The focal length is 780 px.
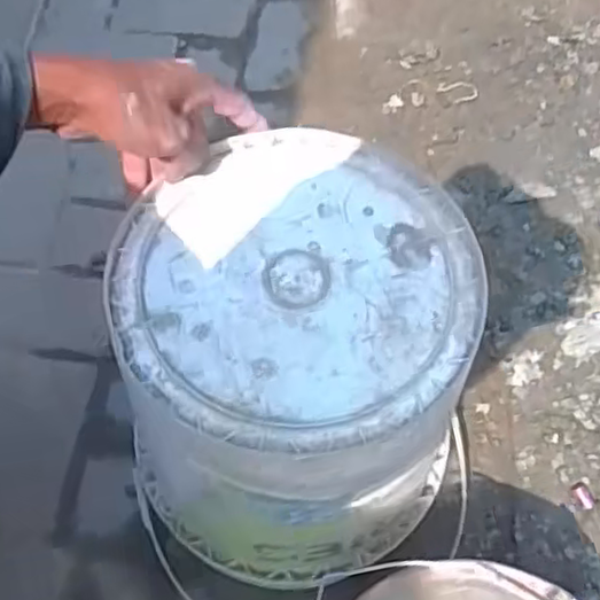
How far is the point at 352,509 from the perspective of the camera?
22.24 inches

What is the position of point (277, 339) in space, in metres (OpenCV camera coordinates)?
(-0.015, 0.026, 0.507)

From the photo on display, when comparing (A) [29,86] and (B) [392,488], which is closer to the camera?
(A) [29,86]

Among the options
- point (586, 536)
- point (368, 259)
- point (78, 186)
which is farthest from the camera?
point (78, 186)

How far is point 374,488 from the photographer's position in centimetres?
54.8

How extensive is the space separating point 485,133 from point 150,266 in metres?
0.633

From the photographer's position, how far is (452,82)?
1072mm

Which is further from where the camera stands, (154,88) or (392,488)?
(392,488)

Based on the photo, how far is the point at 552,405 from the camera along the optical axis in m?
0.829

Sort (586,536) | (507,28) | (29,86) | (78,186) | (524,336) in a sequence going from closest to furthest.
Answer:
(29,86), (586,536), (524,336), (78,186), (507,28)

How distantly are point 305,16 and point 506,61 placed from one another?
0.298 meters

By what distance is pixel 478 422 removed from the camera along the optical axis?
0.831 m

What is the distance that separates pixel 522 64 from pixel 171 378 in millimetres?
796

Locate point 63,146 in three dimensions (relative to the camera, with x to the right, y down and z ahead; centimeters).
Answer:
(-29.7, -19.3, 99.0)

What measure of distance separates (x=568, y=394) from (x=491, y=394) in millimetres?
82

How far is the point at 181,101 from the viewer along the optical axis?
0.511 m

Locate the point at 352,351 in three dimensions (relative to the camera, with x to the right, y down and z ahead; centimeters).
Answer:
(3.4, 3.4, 50.3)

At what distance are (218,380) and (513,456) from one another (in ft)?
1.429

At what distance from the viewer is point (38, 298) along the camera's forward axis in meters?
0.944

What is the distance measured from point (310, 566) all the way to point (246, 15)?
32.12 inches

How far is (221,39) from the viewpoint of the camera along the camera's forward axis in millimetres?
1168

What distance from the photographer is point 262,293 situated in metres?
0.521

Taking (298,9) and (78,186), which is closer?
(78,186)
